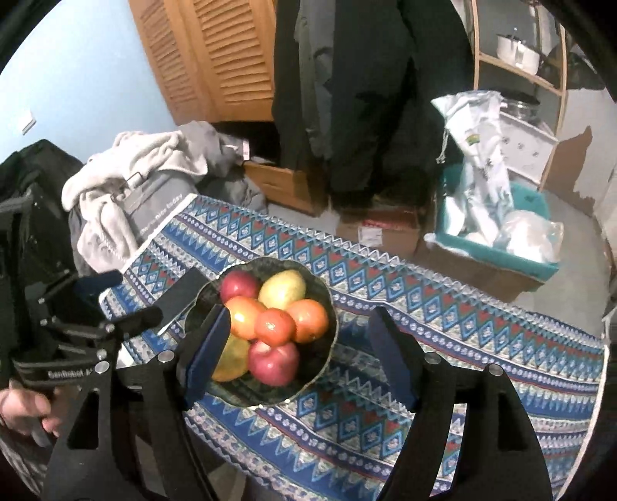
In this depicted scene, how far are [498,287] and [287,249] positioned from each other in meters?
0.515

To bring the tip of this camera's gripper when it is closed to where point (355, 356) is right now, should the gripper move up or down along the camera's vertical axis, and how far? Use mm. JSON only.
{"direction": "down", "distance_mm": 104}

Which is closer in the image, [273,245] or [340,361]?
[340,361]

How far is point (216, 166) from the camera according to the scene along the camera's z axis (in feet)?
2.596

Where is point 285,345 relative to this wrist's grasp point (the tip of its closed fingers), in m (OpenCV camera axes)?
(-0.018, 0.085, 0.152)

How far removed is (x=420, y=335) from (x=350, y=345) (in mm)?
104

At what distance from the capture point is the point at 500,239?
1.300ft

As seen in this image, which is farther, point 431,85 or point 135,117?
point 135,117

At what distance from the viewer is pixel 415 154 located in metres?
0.500

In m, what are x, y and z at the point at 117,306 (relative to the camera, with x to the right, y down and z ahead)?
(-0.415, 0.133, 0.419)

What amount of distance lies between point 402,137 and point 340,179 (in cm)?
19.8

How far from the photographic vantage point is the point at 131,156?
47.9 cm

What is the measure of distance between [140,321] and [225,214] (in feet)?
1.344

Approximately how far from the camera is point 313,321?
29.6 cm

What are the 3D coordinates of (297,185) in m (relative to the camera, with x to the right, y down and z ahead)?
(-0.005, -0.239, 0.872)

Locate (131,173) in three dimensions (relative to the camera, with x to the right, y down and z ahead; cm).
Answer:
(-42.1, -19.0, 47.0)

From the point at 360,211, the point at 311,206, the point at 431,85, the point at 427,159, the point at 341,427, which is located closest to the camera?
the point at 341,427

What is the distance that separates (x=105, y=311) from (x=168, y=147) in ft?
1.502

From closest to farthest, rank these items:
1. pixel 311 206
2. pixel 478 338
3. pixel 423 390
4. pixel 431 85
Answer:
1. pixel 423 390
2. pixel 478 338
3. pixel 431 85
4. pixel 311 206

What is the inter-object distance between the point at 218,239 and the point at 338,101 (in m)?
0.391

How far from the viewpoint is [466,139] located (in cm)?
34.1

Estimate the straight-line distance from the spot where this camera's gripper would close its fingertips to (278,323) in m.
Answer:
0.150

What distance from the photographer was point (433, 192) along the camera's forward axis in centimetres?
53.4

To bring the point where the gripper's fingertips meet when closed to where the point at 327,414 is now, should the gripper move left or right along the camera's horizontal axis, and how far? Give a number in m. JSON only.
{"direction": "right", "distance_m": 0.035}

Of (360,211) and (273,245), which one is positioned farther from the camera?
(360,211)

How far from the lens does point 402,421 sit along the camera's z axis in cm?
23.1

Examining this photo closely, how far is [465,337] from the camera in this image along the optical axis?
10.95 inches
